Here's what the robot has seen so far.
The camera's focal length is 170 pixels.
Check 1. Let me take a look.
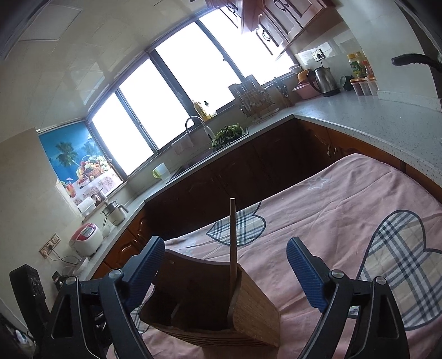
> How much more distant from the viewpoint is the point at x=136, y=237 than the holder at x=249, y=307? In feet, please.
3.5
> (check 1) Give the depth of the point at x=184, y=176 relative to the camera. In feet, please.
4.3
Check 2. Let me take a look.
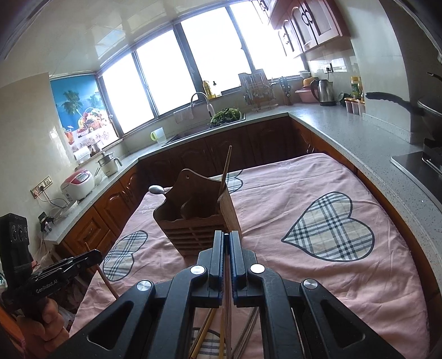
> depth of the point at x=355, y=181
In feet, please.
1.2
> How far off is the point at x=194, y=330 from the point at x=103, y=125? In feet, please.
8.3
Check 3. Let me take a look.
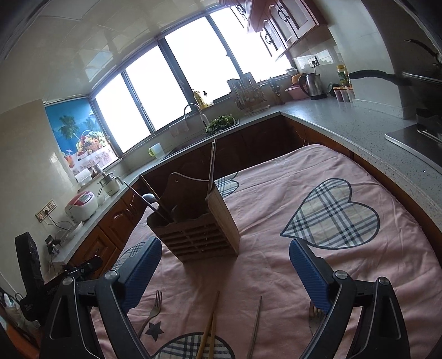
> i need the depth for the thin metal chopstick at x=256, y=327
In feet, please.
0.6
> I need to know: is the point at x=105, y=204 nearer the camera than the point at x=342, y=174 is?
No.
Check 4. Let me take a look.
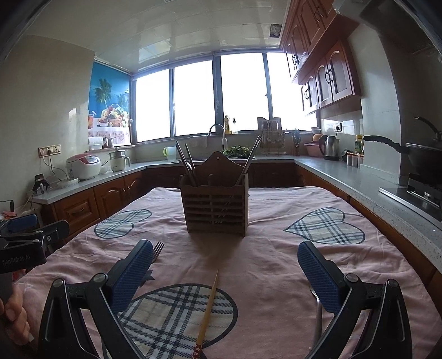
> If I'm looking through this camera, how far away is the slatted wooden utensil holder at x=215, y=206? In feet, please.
1.2
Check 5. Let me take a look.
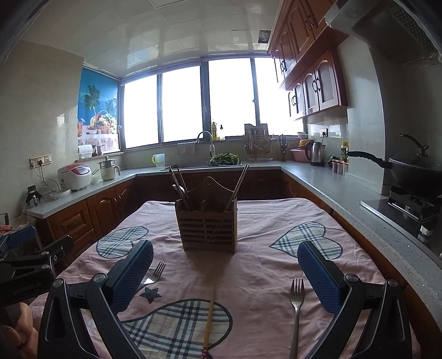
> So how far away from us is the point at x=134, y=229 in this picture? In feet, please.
1.8
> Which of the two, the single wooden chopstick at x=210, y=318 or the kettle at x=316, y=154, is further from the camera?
kettle
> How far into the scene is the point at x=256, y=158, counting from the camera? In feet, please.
6.1
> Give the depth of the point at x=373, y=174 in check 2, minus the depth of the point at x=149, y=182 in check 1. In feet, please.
-5.7
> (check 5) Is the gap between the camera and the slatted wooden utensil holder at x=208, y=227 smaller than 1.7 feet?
Yes.
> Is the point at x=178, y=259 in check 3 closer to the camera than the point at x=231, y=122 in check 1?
Yes.
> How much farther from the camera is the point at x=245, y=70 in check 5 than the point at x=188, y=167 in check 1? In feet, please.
1.4
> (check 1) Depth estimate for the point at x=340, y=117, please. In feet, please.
1.8
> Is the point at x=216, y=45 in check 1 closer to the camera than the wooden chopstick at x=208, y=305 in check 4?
No.
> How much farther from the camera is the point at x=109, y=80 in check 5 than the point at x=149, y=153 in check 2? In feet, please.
1.0
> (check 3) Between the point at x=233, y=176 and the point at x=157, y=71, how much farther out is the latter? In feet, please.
3.8
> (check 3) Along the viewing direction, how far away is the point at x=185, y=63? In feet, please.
5.7
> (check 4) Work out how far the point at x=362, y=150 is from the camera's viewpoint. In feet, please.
3.0
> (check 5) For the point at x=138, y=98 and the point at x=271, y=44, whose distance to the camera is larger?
point at x=138, y=98
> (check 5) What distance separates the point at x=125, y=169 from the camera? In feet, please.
7.1
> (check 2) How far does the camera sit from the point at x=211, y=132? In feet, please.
4.5
